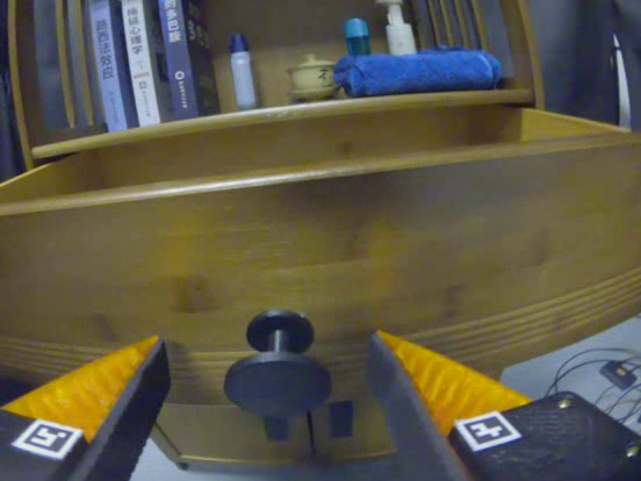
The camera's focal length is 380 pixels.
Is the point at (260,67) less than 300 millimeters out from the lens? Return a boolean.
False
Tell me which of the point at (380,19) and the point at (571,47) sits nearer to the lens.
point at (380,19)
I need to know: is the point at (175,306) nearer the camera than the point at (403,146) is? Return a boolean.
True
